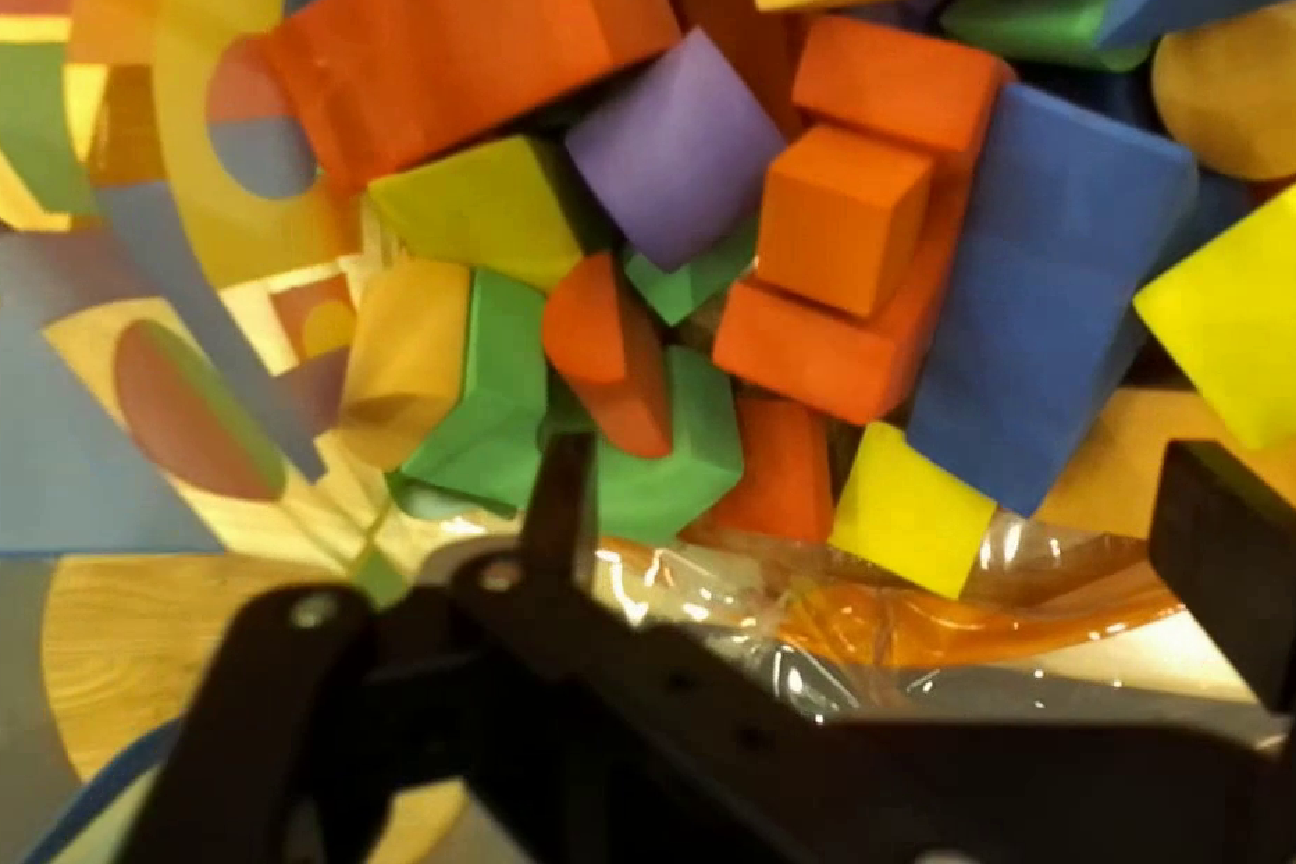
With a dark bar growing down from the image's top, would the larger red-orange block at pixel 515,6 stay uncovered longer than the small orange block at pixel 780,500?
no
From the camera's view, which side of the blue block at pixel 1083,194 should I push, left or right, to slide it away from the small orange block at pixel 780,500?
left
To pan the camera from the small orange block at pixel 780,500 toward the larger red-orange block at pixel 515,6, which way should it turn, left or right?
left
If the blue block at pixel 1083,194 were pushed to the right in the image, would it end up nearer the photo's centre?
no
